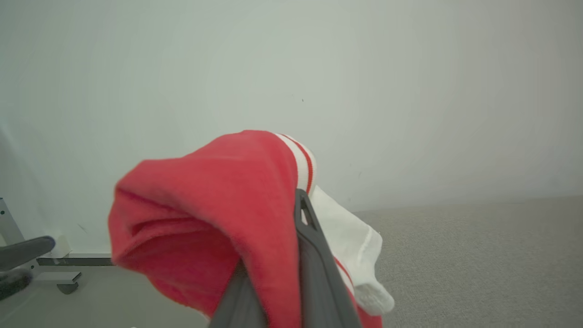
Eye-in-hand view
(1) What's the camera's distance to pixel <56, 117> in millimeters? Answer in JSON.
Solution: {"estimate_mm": 687}
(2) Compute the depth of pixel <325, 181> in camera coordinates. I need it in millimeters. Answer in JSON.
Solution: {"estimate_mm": 747}
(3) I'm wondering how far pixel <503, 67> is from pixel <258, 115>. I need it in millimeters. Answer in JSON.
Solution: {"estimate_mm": 726}
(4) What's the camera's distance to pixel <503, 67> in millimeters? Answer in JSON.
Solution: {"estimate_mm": 606}
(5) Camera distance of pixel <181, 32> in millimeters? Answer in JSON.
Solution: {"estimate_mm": 600}
